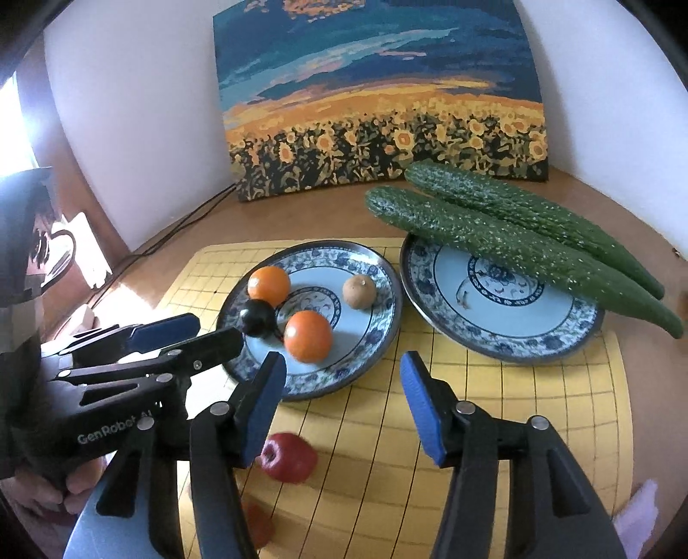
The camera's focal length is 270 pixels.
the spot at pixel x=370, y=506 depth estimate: 10.4 cm
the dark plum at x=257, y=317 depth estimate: 17.8 cm
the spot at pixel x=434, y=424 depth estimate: 7.0 cm
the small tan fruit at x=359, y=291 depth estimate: 17.8 cm
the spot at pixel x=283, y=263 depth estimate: 24.1 cm
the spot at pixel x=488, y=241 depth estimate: 15.8 cm
